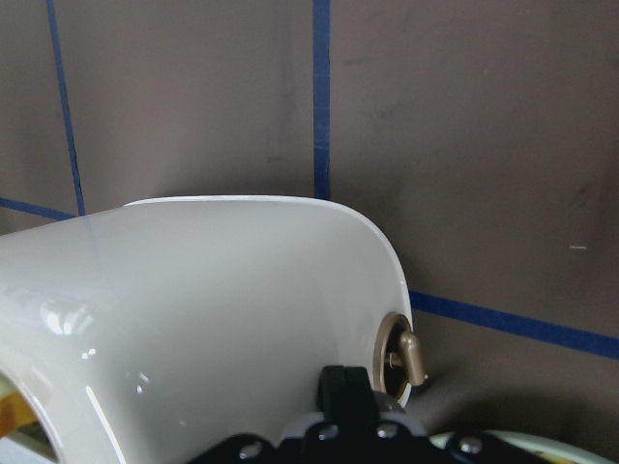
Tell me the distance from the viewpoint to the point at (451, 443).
0.11 metres
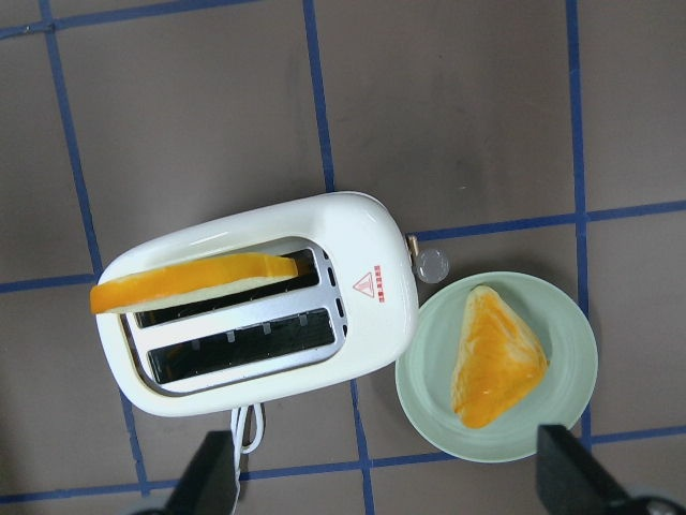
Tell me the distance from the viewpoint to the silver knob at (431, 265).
0.50 metres
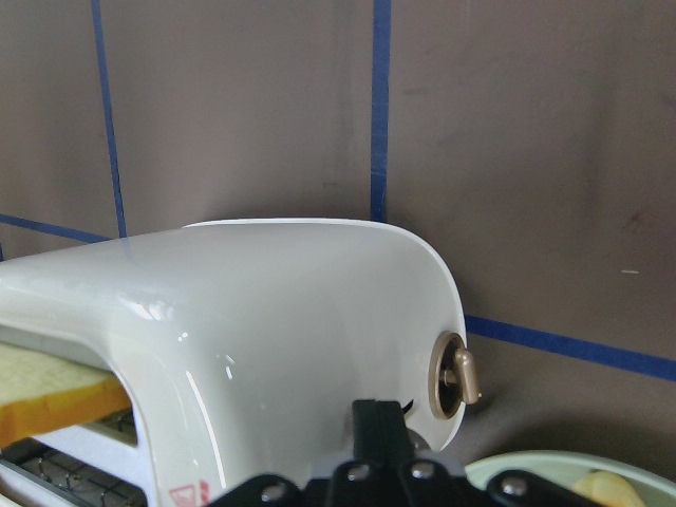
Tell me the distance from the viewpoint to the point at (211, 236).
0.24 metres
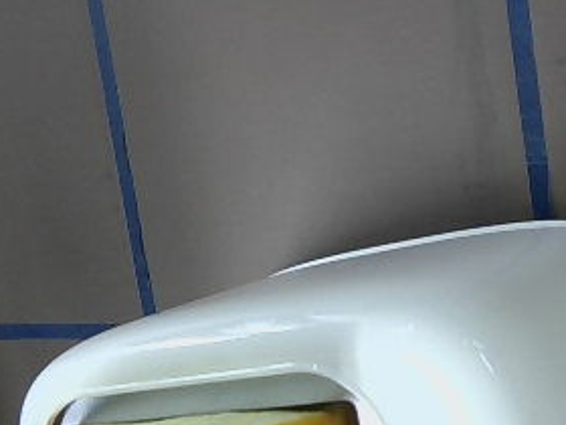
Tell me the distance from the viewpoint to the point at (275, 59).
0.47 metres
